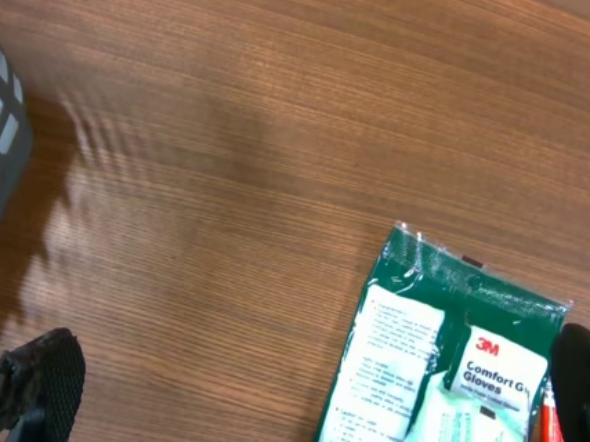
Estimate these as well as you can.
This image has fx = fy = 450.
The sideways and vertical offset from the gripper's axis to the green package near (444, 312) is 3.3 inches to the right and 5.0 inches down.
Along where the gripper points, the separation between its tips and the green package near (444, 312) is 6.3 inches.
